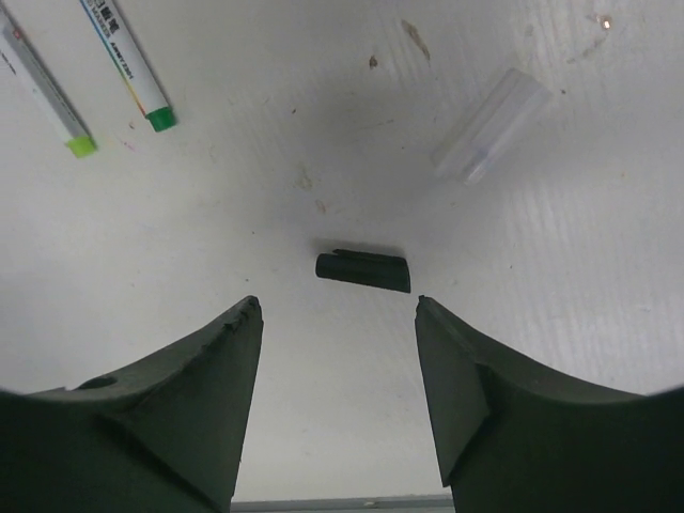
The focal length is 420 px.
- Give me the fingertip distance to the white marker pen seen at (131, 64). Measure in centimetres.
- Distance from the fingertips to the white marker pen seen at (131, 64): 12.4 centimeters.
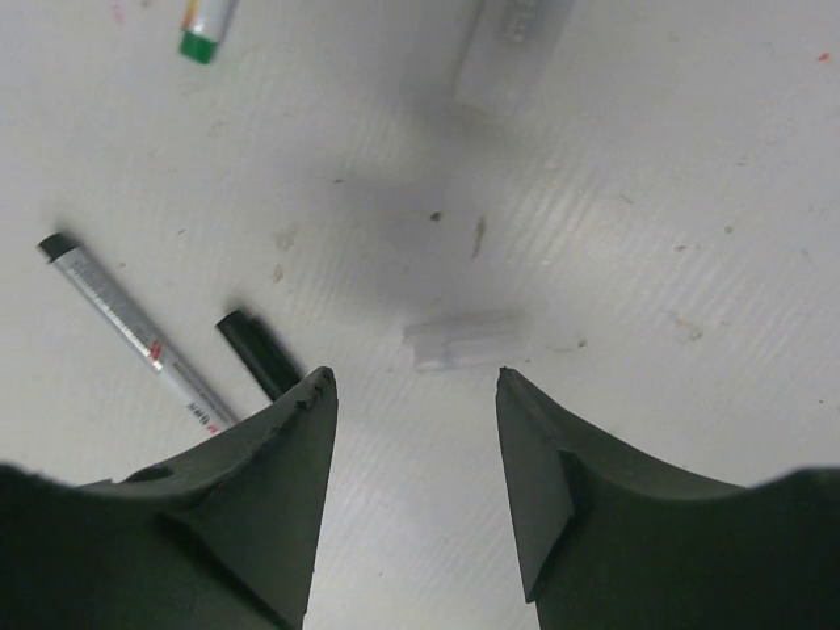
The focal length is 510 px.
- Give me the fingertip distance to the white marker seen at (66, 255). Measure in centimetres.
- Distance from the fingertips to the white marker seen at (66, 255): 13.4 centimeters.
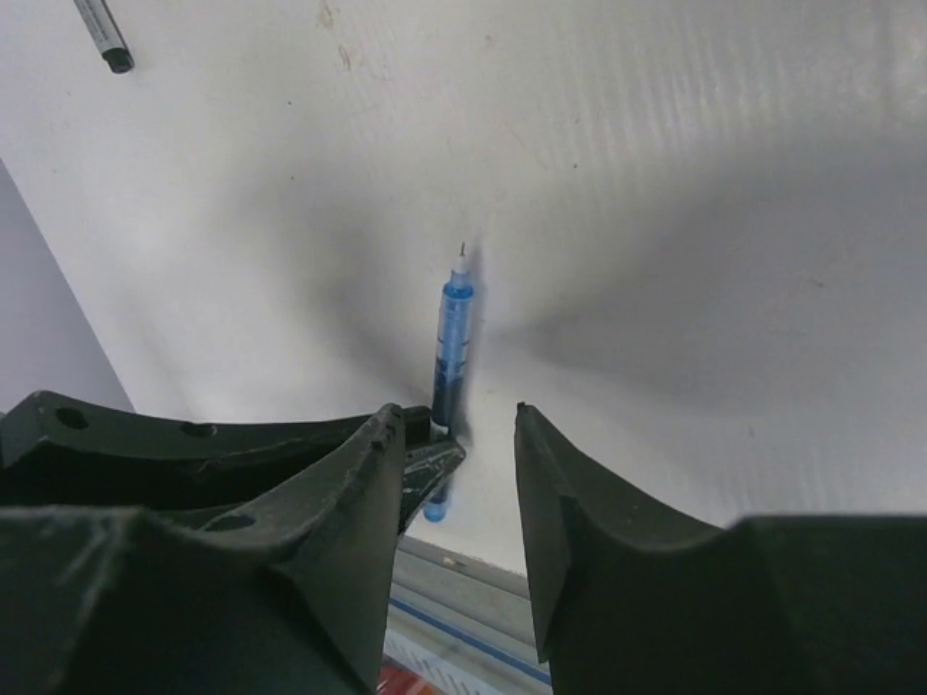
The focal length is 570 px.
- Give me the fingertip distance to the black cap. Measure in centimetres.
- Distance from the fingertips to the black cap: 24.0 centimeters.
